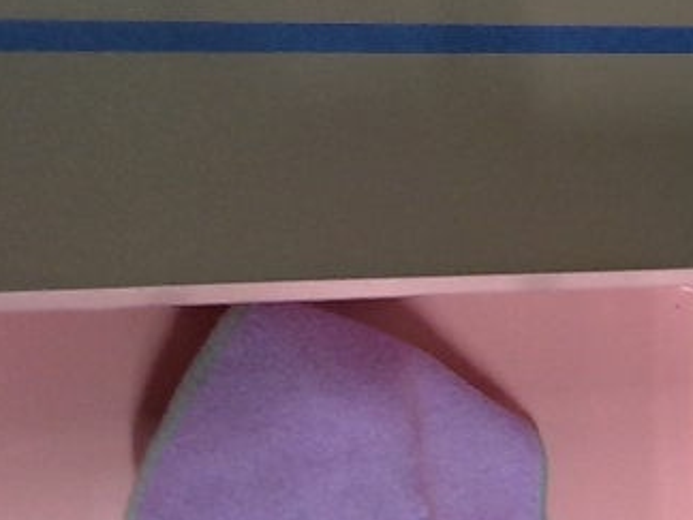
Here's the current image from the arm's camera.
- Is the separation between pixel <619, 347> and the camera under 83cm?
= yes
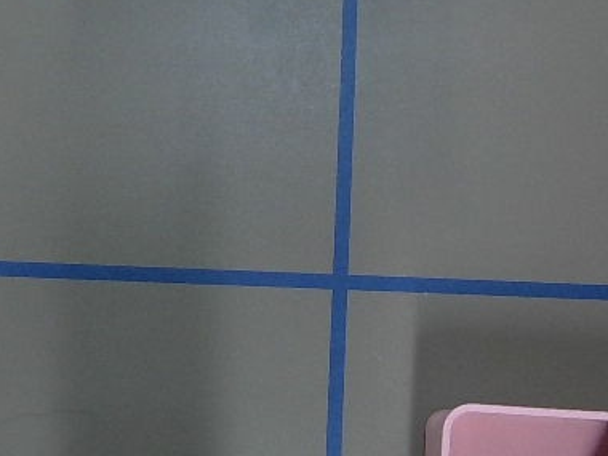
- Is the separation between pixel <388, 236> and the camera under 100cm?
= yes
